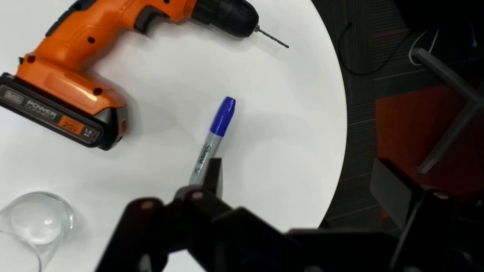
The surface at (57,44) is five centimetres above the table.
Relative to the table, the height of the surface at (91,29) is four centimetres.
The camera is thirty-six centimetres above the table.
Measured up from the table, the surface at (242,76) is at zero centimetres.
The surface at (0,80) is seven centimetres above the table.
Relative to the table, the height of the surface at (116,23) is four centimetres.
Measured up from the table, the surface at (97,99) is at six centimetres.
